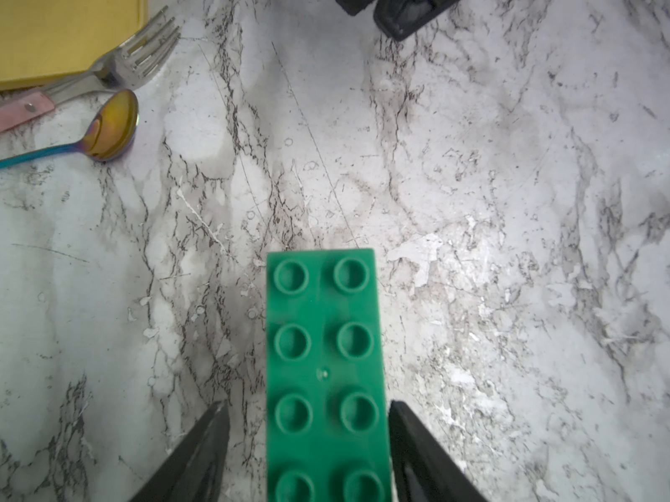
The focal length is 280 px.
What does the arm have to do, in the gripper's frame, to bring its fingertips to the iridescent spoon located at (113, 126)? It needs 4.6 inches left, 3.0 inches up and 4.9 inches forward.
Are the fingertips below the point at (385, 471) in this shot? No.
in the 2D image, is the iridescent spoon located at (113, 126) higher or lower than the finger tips The iridescent spoon located at (113, 126) is higher in the 2D image.
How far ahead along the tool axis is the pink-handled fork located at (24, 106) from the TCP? Approximately 5.6 inches.
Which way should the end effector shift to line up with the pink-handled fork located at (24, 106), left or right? It's left for the pink-handled fork located at (24, 106).
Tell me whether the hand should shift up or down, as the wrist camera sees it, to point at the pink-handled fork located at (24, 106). Nudge it up.
